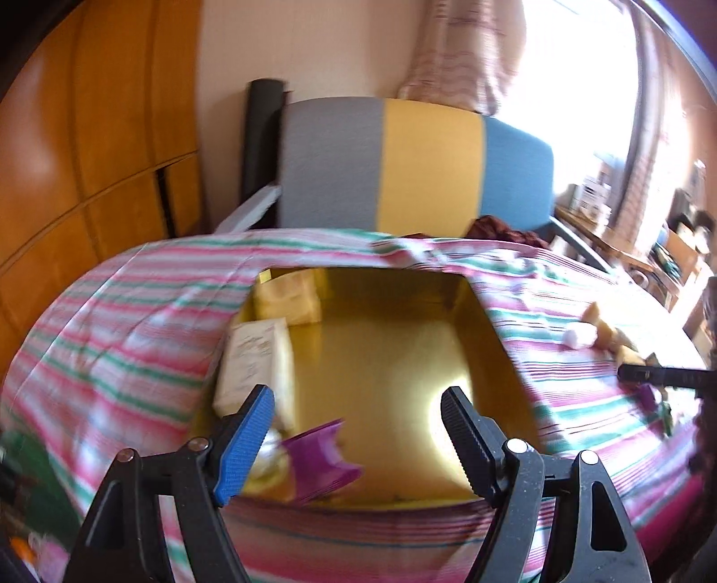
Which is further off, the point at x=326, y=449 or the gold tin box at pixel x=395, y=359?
That's the gold tin box at pixel x=395, y=359.
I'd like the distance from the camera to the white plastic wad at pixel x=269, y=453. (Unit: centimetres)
Depth: 18.7 centimetres.
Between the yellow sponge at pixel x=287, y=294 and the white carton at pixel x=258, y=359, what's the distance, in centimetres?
Looks like 10.1 centimetres.
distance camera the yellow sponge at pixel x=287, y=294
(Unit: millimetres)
The yellow sponge at pixel x=287, y=294 sits about 306 millimetres away.
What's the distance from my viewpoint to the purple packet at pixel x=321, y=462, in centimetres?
That's 16.8 centimetres.
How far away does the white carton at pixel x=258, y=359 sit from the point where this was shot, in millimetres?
Roughly 225 millimetres.
